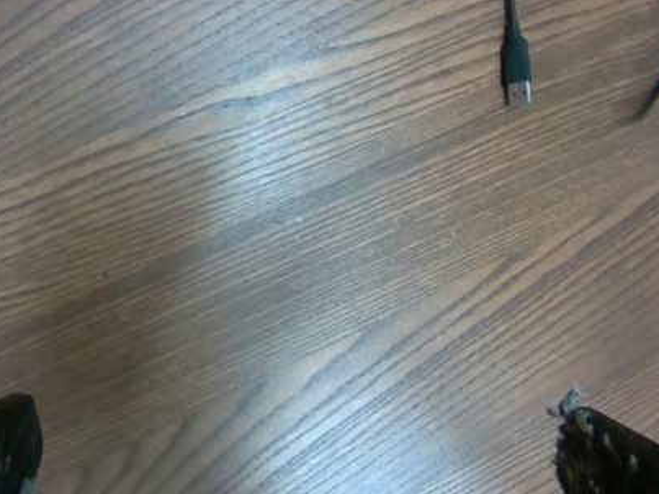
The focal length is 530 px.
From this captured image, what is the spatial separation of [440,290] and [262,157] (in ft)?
0.453

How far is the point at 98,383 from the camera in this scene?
29.7 cm

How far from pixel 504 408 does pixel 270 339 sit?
0.167m

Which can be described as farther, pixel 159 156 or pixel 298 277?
pixel 298 277

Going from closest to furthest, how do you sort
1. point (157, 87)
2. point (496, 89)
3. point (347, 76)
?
point (157, 87) → point (347, 76) → point (496, 89)

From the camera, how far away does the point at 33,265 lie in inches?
11.05

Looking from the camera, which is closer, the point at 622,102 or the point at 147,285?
the point at 147,285

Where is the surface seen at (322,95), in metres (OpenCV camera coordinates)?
(-0.004, -0.087, 0.304)

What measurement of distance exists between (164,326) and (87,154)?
4.09 inches

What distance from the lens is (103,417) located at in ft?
0.986

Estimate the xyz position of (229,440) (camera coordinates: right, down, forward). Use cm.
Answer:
(-6.1, 11.7, 32.0)

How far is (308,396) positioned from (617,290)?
0.728ft

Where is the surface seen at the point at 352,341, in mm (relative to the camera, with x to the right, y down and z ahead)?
(14, 58, 329)

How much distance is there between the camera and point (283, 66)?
29.7 cm

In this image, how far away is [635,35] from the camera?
0.345m

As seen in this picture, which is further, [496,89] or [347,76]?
[496,89]

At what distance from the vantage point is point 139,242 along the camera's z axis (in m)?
0.292

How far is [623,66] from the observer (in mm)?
346

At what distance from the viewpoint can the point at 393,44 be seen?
0.310m

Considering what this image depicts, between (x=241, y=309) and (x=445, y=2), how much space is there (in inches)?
8.56

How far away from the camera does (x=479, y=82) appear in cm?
32.5

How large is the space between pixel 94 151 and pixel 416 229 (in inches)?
7.50

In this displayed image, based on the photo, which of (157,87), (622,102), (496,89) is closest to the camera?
(157,87)
